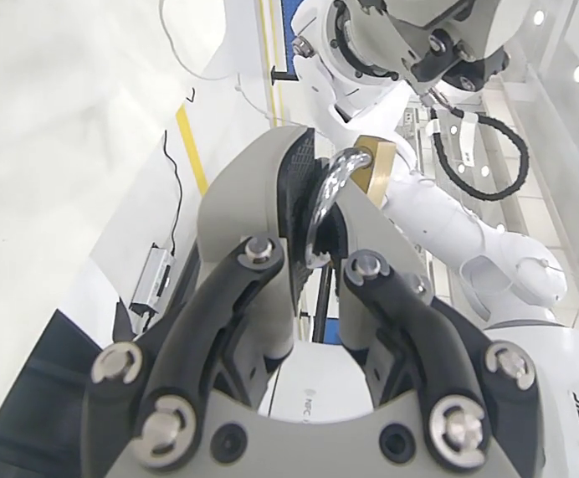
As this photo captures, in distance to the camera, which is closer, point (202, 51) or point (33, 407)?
point (202, 51)

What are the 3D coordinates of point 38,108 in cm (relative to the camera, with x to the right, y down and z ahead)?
(-17.6, -9.0, 27.7)

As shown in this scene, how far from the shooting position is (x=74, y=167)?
1.078ft

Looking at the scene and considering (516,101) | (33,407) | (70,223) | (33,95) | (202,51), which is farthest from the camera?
(516,101)

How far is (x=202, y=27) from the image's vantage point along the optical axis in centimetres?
53.0

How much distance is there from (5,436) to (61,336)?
175mm

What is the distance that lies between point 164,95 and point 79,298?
59.1 cm

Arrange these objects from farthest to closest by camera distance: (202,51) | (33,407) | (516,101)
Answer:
1. (516,101)
2. (33,407)
3. (202,51)

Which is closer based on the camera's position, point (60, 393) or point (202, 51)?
point (202, 51)

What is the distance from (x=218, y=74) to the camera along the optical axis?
2383 mm

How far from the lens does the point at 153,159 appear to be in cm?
179.0

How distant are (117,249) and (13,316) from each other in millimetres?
1422

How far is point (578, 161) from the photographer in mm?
6427

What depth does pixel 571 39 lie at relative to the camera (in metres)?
6.132

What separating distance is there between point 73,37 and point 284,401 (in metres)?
0.413

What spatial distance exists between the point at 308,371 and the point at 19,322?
31.4 centimetres

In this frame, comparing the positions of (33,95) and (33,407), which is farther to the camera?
(33,407)

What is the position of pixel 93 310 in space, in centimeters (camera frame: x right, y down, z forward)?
(-42.8, 15.2, 93.9)

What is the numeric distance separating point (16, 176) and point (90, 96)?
95 millimetres

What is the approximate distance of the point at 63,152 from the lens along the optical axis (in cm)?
31.1

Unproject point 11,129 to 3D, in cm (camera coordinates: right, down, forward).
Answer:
(-18.0, -7.0, 25.8)

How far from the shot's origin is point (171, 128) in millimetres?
1908

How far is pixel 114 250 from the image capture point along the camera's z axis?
63.81 inches
